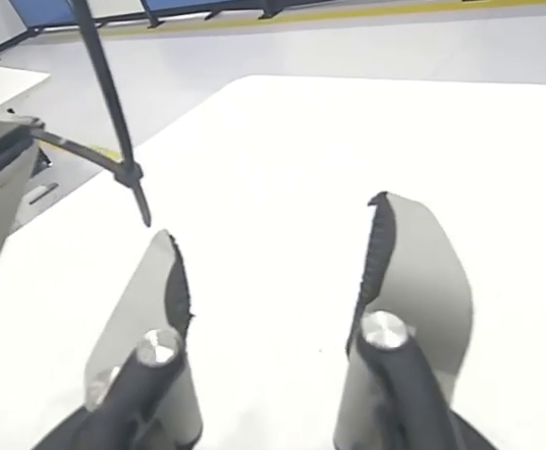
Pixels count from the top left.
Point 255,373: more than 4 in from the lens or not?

Yes

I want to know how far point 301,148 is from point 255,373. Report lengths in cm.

About 23.8 cm, straight-line.

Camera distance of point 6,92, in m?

The camera is 1.265 m from point 6,92.

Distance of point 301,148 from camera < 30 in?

Yes

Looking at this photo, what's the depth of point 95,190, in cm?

Point 95,190 sits about 49.3 cm away.

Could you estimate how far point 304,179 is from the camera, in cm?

Looks like 39.3 cm.

